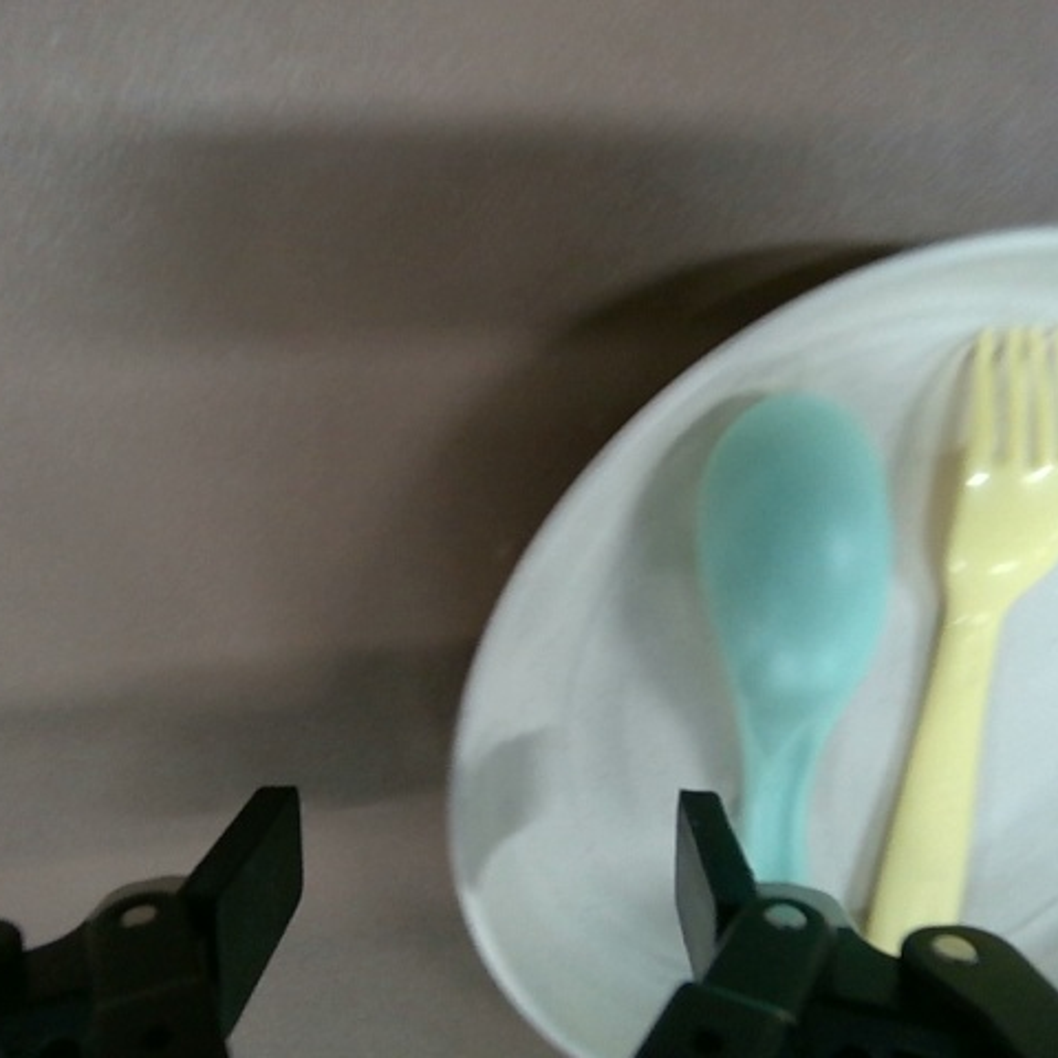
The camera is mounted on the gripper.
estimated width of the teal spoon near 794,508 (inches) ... 1.1
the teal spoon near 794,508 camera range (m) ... 0.147
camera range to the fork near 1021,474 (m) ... 0.162
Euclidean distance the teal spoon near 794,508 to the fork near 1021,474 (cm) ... 5.1
